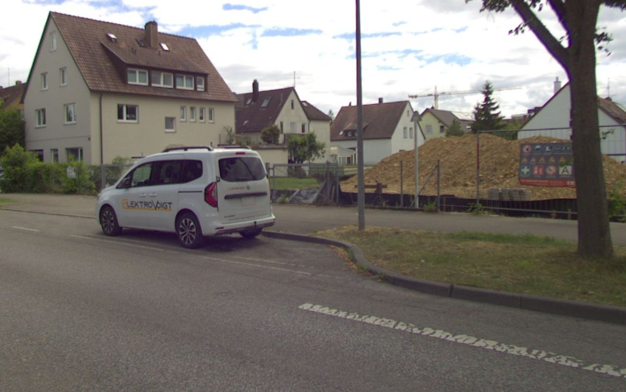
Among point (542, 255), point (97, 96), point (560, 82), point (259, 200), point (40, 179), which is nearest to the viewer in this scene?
point (542, 255)

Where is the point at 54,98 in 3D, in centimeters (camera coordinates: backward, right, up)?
(-3688, -1923, 702)

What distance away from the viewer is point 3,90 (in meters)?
66.9

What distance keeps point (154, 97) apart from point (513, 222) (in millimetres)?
31949

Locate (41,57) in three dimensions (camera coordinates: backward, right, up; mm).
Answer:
(-37896, -20983, 10375)

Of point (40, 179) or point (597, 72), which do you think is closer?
point (597, 72)

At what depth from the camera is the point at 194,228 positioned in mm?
9340

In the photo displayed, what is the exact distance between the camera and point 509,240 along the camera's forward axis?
923 cm

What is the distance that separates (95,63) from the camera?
3604 cm

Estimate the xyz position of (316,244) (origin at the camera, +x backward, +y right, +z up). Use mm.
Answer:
(-10109, 35, -877)

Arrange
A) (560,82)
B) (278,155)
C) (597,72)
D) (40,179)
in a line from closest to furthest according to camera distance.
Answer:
1. (597,72)
2. (40,179)
3. (278,155)
4. (560,82)

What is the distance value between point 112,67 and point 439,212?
1211 inches

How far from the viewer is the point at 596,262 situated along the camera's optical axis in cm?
703

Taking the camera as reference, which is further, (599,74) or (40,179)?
(40,179)

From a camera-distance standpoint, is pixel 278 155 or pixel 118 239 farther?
pixel 278 155

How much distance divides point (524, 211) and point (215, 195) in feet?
25.9

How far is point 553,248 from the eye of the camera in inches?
319

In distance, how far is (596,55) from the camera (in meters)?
6.95

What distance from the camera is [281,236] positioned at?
10.8 m

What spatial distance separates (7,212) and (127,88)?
2049 centimetres

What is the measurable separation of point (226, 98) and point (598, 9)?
3987 centimetres

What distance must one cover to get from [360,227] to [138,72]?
3163 centimetres

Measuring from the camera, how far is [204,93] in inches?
1670
